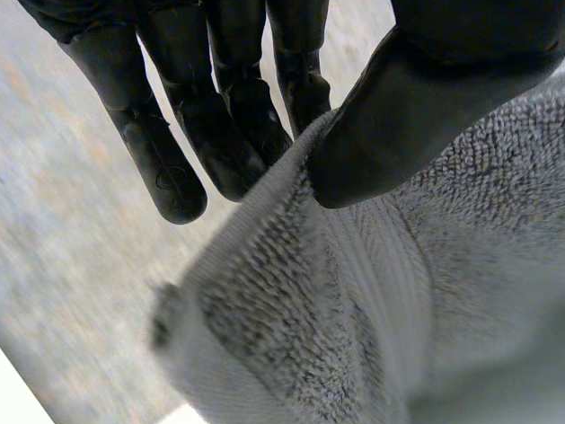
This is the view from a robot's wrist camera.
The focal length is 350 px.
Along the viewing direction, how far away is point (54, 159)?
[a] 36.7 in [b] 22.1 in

[b]

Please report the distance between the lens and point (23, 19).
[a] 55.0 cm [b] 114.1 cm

[a]

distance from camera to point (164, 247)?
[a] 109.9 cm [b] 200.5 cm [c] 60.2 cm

[c]

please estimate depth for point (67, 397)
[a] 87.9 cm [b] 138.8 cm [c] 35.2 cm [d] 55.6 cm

[d]

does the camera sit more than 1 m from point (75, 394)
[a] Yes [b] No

[b]

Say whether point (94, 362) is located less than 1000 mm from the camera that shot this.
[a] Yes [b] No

[a]

